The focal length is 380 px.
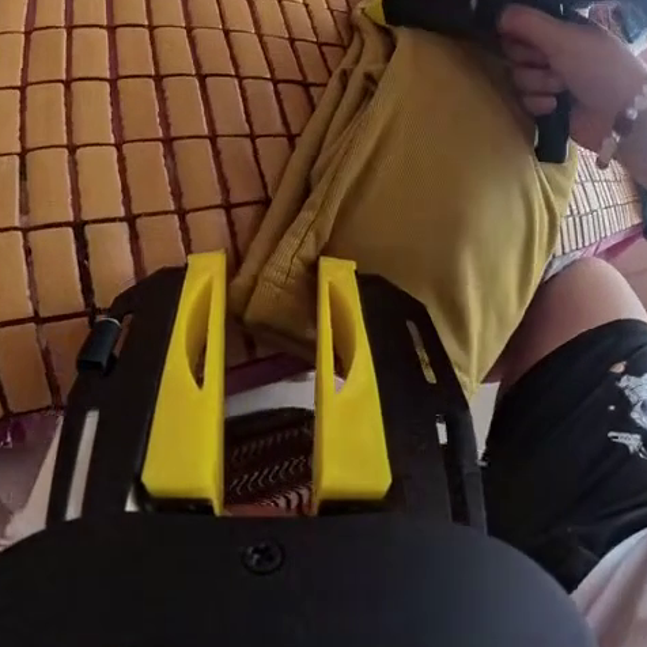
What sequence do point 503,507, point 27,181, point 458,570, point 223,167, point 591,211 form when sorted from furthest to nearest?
point 591,211 → point 503,507 → point 223,167 → point 27,181 → point 458,570

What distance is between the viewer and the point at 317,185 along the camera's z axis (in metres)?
0.18

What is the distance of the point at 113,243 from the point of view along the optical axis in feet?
0.47

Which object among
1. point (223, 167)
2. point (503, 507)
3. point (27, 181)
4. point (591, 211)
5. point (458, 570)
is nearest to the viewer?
point (458, 570)

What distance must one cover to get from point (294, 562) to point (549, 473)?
0.29m

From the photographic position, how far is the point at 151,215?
0.15m

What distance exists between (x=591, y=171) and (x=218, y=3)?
1.730ft

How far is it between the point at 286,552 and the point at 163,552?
0.059 ft

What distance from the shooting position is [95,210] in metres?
0.14

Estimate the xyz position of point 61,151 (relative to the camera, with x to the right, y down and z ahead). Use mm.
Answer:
(-116, -73, 131)

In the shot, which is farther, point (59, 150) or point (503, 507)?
point (503, 507)

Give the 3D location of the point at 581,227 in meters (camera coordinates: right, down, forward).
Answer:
(0.312, -0.100, 0.395)

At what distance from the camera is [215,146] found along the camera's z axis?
0.17 metres

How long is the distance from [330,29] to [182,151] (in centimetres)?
15.7

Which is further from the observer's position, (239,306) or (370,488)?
(239,306)

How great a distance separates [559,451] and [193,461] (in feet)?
1.00

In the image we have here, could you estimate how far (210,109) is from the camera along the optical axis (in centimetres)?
16.9

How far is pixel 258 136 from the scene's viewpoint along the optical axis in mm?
184

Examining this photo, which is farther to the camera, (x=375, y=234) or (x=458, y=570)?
(x=375, y=234)

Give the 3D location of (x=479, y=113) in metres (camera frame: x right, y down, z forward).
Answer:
(0.093, -0.115, 0.188)

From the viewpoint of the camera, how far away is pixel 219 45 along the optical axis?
17.3 cm

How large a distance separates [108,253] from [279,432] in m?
0.45

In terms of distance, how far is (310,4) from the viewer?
0.692 ft
